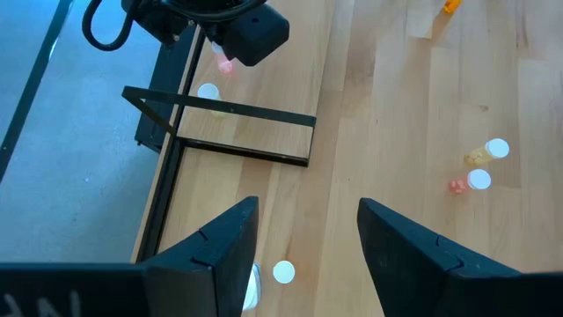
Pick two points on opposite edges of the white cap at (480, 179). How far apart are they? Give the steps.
Real size: about 2.8 cm
Edge pixels: (468, 179), (490, 179)
Apparent size = 490 - 468 = 22 px
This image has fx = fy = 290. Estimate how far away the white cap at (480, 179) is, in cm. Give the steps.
Distance = focal length * real size / apparent size = 290 * 2.8 / 22 = 36.9 cm
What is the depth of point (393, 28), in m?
0.52
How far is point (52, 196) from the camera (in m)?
1.24
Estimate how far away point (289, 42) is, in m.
0.46
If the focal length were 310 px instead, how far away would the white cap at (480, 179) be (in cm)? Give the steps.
Distance = focal length * real size / apparent size = 310 * 2.8 / 22 = 39.5 cm
